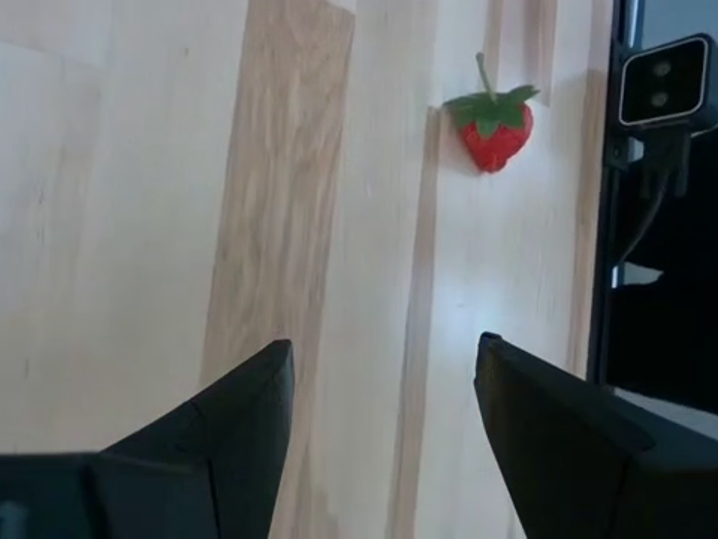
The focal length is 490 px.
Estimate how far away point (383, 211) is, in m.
0.21
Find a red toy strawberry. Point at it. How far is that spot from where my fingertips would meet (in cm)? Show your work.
Where the fingertips would meet: pixel (381, 359), depth ≈ 11.0 cm
Red toy strawberry: pixel (492, 119), depth ≈ 21.2 cm
Forward = object depth − fingertip depth = 21.2 − 11.0 = 10.2 cm
Right of the fingertips ≈ 5.8 cm
Down from the fingertips ≈ -8.7 cm
Distance = √(forward² + right² + down²) = √(10.2² + 5.8² + (-8.7)²) = 14.6 cm
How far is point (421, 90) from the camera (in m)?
0.22
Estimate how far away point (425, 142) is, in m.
0.22
